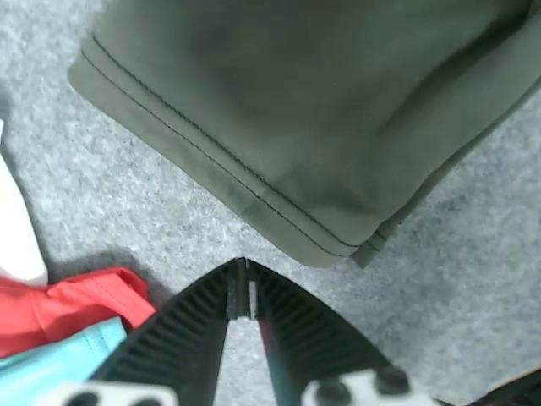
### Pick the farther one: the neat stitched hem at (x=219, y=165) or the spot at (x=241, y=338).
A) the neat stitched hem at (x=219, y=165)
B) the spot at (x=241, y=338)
B) the spot at (x=241, y=338)

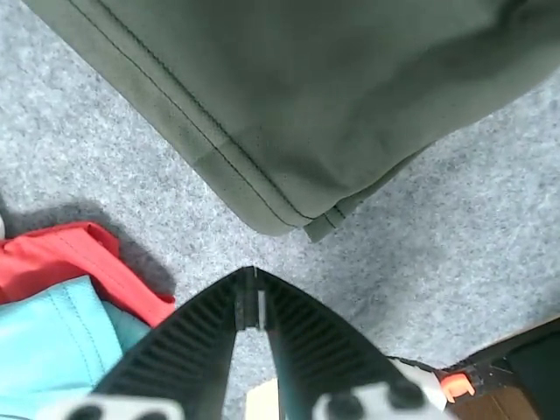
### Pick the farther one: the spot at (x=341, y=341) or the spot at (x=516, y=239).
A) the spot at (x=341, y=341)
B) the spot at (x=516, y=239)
B) the spot at (x=516, y=239)

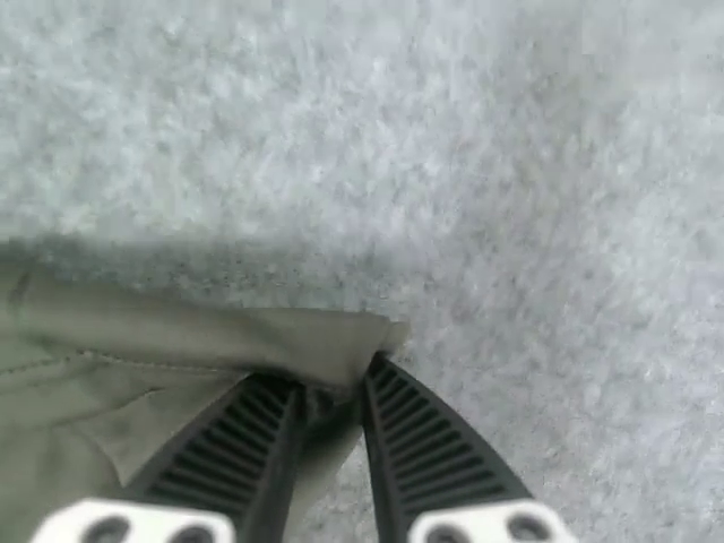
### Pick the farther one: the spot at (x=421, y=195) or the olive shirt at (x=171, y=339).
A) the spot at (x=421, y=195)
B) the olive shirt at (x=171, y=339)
A) the spot at (x=421, y=195)

